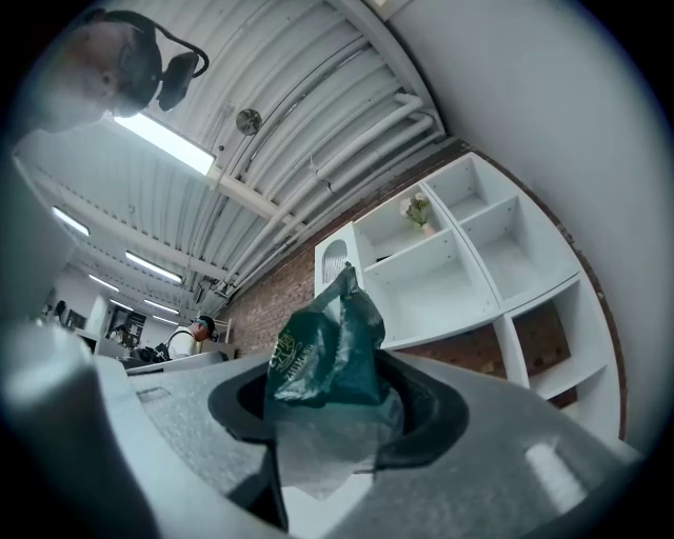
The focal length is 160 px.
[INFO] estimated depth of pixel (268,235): 71 inches
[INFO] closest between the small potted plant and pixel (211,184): the small potted plant
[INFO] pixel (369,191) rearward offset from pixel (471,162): 35 inches
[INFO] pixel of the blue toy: not in frame
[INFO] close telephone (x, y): no close telephone visible
